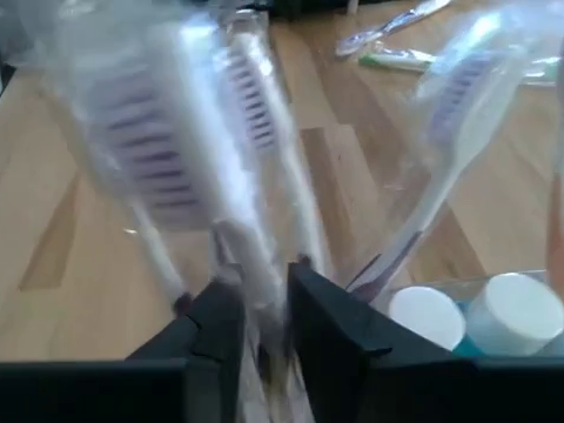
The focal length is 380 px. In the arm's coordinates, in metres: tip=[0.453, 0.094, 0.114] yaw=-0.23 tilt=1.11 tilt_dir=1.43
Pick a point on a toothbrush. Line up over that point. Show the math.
Toothbrush: at (474, 100)
Spot straight below the gripper: (292, 399)
Error right in the image ≈ 0.062 m
Error up in the image ≈ 0.035 m
Image right, in the arm's axes = (cos(yaw), sin(yaw)) = (cos(-0.23), sin(-0.23)) = (0.974, -0.228)
Image up, in the arm's axes = (-sin(yaw), cos(yaw)) = (0.228, 0.974)
Move = error right × image right + error up × image up = 0.062 × (0.974, -0.228) + 0.035 × (0.228, 0.974) = (0.068, 0.020) m
Goal = tip + move = (0.453, 0.094) + (0.068, 0.020) = (0.521, 0.114) m
Length of the move = √(0.068² + 0.020²) = 0.071 m
Lined up to begin with (within 0.02 m)? 0.071 ≥ 0.02, so no
